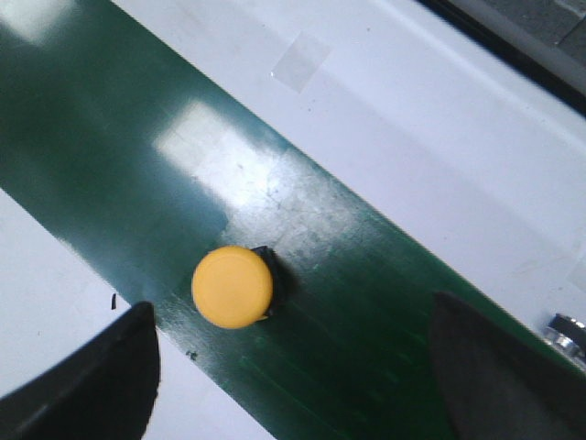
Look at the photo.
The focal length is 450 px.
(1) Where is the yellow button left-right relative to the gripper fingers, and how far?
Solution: Left 2.6 cm.
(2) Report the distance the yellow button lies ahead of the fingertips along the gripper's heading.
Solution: About 6.4 cm.
